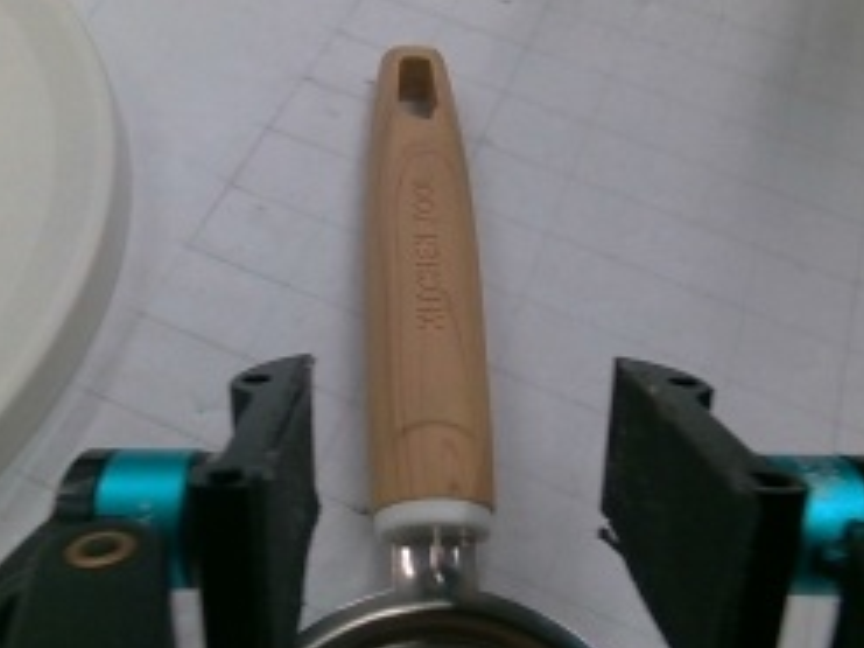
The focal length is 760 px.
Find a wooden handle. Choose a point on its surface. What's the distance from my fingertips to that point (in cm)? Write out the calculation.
Where the fingertips would meet: at (453, 430), depth ≈ 11.4 cm
Wooden handle: at (428, 327), depth ≈ 13.9 cm
Ahead = object depth − fingertip depth = 13.9 − 11.4 = 2.5 cm
Right of the fingertips ≈ -0.2 cm
Down from the fingertips ≈ -1.7 cm
Straight-line distance = √(ahead² + right² + down²) = √(2.5² + (-0.2)² + (-1.7)²) = 3.0 cm
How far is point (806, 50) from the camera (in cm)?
21.5
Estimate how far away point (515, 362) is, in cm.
16.0
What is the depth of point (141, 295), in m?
0.159
